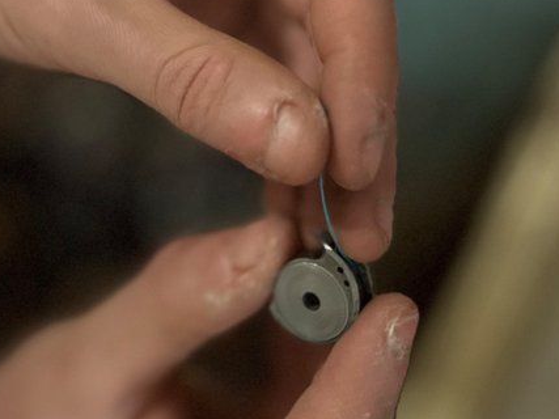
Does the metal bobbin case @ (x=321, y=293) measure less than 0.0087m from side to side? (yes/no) no
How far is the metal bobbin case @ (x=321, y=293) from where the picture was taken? Close to 0.445m.
